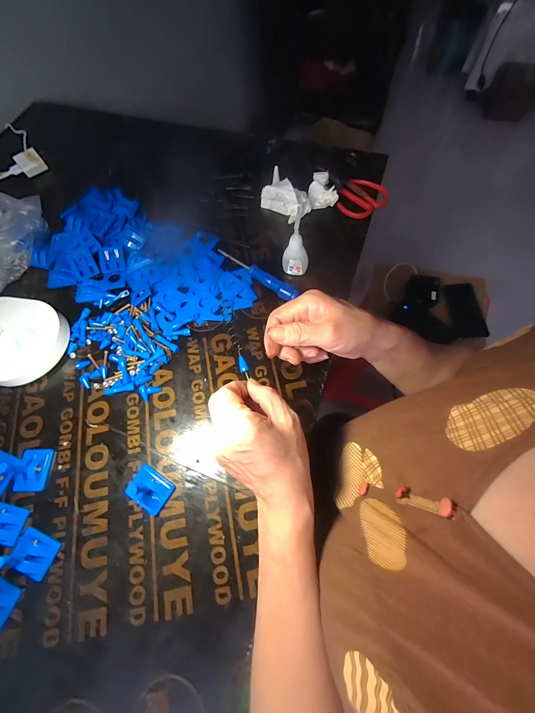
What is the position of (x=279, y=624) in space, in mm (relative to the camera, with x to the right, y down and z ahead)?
(9, 198, 209)

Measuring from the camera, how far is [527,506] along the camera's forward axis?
5.83 inches

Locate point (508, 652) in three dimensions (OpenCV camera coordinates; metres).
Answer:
(0.106, 0.131, 0.125)

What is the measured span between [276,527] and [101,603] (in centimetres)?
20.1

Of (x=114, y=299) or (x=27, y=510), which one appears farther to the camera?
(x=114, y=299)

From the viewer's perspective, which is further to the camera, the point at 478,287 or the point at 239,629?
the point at 478,287

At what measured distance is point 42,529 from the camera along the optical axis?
30.2 centimetres

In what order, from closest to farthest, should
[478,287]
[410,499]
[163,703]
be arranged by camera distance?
[410,499] < [163,703] < [478,287]

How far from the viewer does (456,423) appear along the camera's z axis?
8.40 inches

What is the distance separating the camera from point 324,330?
265 mm

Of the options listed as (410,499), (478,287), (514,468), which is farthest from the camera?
(478,287)

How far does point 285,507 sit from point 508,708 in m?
0.14

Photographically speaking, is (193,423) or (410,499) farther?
(193,423)

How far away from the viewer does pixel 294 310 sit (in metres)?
0.28

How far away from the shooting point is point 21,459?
13.00 inches

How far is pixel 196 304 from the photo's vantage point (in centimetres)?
40.2

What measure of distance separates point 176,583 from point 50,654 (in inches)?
4.87

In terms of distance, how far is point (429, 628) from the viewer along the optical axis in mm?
150

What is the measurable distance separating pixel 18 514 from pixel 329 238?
0.53m

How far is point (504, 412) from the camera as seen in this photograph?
19.4 cm

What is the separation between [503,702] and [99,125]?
91.8cm

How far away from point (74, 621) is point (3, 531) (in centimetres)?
11.8

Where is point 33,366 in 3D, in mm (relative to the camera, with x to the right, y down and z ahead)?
(-304, 13, 369)
